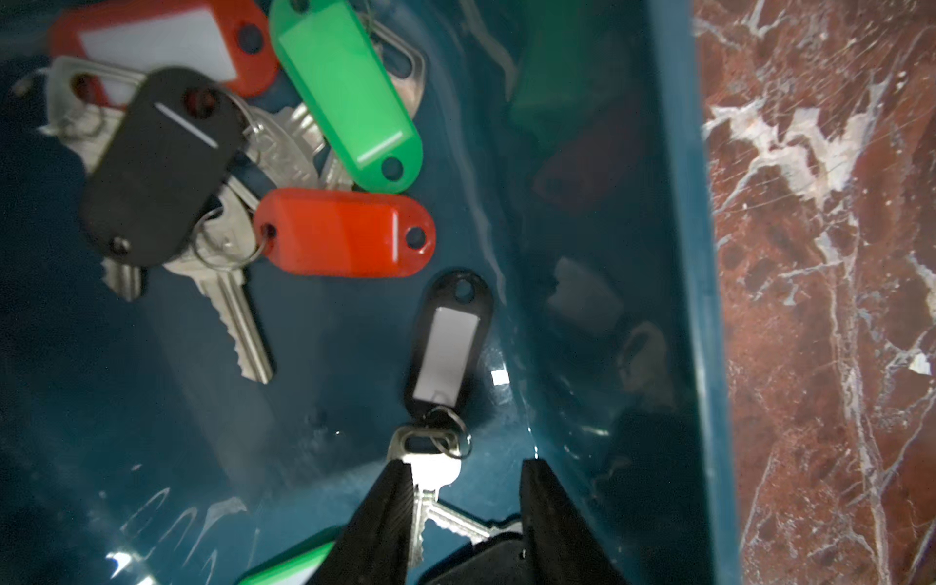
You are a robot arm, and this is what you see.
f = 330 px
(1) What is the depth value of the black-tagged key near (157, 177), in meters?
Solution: 0.081
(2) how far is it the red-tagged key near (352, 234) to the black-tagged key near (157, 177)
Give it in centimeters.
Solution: 4.7
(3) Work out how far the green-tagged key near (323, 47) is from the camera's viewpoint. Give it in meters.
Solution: 0.080
